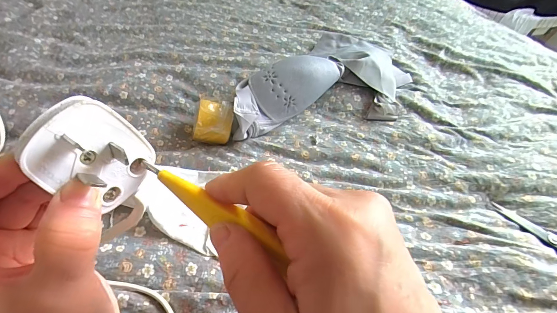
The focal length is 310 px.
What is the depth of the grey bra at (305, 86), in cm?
50.0
